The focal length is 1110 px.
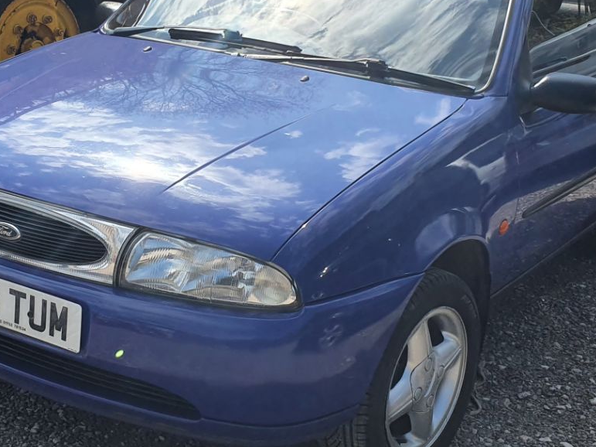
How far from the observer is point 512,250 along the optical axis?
3645mm

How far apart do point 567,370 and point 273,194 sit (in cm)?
176

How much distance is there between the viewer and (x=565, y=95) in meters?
3.58

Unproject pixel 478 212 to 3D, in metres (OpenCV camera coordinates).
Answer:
(0.53, -0.04, 3.33)

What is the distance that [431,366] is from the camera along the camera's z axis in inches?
127

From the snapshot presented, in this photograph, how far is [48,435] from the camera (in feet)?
10.9

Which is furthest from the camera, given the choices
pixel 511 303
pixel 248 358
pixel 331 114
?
pixel 511 303

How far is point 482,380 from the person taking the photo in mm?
3972

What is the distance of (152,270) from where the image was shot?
2757mm

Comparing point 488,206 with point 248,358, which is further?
point 488,206

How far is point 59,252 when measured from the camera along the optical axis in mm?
2847

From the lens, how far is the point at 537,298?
4806 mm

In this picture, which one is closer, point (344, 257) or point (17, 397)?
point (344, 257)

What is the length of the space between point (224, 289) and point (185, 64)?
1.21 meters

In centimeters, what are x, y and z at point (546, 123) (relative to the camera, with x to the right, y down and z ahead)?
(84, -34, 381)

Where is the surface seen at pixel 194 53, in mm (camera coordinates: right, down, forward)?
(-358, -585, 3795)

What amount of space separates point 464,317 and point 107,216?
1.13 meters

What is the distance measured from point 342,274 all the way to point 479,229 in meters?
0.69

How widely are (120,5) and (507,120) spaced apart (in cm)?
172

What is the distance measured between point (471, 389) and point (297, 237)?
3.24 feet

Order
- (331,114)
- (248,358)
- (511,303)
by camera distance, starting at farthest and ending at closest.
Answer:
(511,303) → (331,114) → (248,358)

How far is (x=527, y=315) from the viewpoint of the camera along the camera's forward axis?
4.61 m

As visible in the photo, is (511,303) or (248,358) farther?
(511,303)
